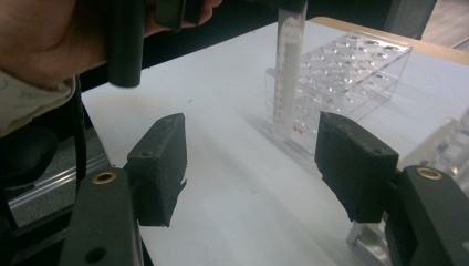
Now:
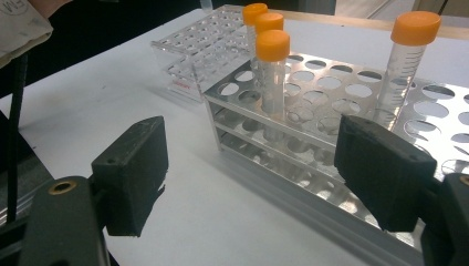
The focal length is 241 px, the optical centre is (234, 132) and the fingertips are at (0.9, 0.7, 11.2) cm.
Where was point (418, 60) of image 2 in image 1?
out of view
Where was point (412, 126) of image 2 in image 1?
out of view
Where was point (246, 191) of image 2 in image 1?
out of view
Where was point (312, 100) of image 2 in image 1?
out of view
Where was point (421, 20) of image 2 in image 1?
out of view
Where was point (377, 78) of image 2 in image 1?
out of view
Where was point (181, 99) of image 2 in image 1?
[287, 142]
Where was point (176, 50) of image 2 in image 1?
[305, 90]
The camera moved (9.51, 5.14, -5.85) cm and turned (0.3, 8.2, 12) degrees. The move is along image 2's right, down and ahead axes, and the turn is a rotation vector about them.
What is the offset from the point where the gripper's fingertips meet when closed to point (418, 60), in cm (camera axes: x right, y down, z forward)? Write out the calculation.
Match in image 1: out of view, so can't triangulate
Estimated depth ≈ 14.0 cm
Right of the camera = (x - centre x) × depth / focal length = (418 - 234) × 14.0 / 241 = 10.7 cm
Down from the camera = (y - centre y) × depth / focal length = (60 - 132) × 14.0 / 241 = -4.2 cm
Offset = (right, down, depth) - fingertips = (10.7, -4.2, 14.0) - (0.9, 0.7, 11.2) = (9.8, -4.9, 2.8) cm
If I closed now, would that point be between the fingertips? no
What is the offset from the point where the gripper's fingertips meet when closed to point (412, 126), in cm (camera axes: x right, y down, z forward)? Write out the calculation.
Match in image 1: out of view, so can't triangulate
Estimated depth ≈ 14.8 cm
Right of the camera = (x - centre x) × depth / focal length = (412 - 234) × 14.8 / 241 = 10.9 cm
Down from the camera = (y - centre y) × depth / focal length = (126 - 132) × 14.8 / 241 = -0.4 cm
Offset = (right, down, depth) - fingertips = (10.9, -0.4, 14.8) - (0.9, 0.7, 11.2) = (10.0, -1.1, 3.6) cm
If I closed now, would that point be between the fingertips? no
